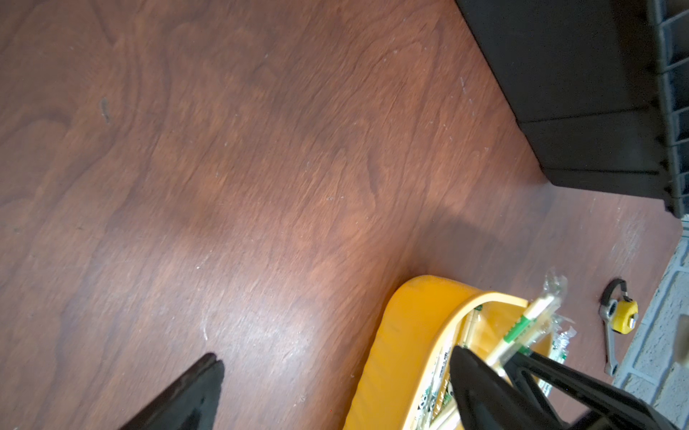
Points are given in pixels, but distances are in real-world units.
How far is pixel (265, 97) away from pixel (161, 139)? about 5.7 cm
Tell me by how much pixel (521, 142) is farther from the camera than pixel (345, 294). about 5.8 cm
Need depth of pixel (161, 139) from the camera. about 12.1 cm
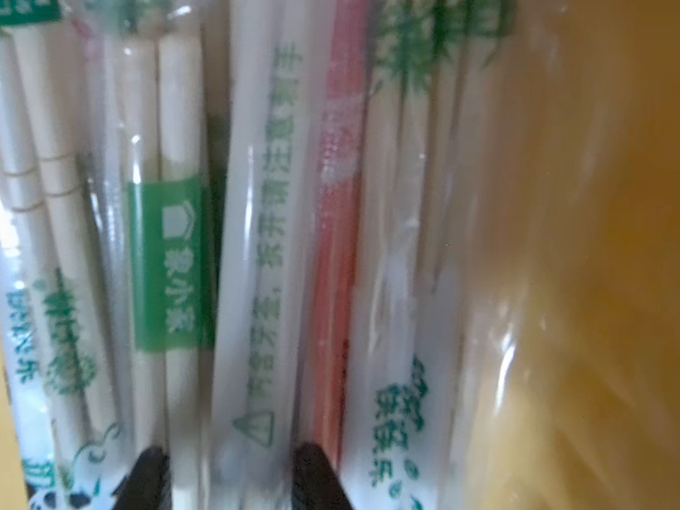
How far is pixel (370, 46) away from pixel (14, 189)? about 6.3 cm
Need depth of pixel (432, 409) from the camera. about 11.8 cm
